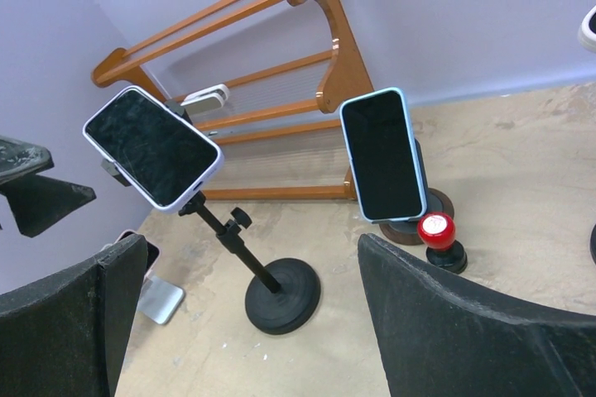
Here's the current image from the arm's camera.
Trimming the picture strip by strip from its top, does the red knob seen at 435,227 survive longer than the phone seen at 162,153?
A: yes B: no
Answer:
A
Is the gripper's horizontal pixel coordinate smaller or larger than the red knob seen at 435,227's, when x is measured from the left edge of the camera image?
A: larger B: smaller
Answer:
B
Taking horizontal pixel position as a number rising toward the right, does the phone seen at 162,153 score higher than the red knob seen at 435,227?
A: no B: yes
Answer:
A
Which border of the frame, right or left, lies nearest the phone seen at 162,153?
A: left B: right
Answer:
A
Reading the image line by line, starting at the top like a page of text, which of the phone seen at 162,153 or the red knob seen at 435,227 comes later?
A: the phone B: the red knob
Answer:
B
